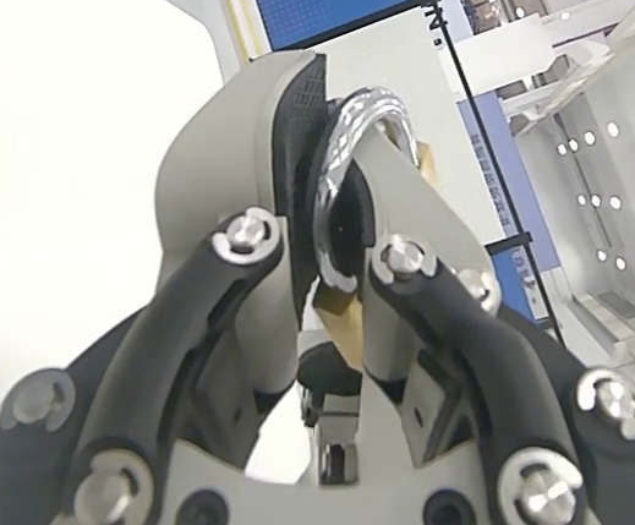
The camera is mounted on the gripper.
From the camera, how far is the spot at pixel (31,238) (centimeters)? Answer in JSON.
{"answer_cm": 37.1}
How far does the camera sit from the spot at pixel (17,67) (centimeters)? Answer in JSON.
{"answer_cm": 37.7}
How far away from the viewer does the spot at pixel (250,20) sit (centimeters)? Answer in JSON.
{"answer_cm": 327.5}
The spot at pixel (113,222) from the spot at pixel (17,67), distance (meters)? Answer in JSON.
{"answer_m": 0.134}
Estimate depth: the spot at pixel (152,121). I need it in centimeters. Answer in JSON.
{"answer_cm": 54.5}
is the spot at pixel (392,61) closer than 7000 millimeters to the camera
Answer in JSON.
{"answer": true}
